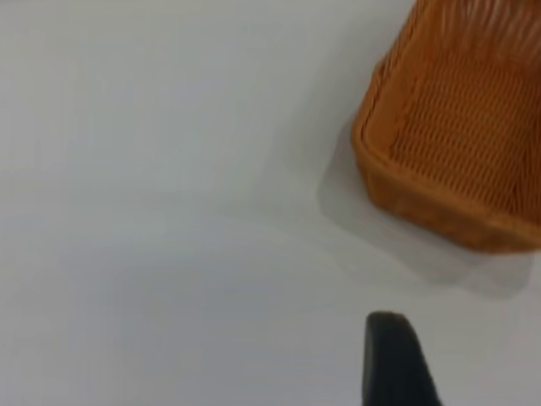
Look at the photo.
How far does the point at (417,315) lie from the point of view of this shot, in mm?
526

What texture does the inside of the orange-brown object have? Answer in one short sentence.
It has a woven, ridged texture.

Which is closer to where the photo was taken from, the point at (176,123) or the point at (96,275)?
point at (96,275)

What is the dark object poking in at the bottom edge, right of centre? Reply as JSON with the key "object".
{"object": "gripper finger"}

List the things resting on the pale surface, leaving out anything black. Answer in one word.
Basket

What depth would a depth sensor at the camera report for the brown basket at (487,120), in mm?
639

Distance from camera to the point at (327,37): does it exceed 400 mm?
Yes.

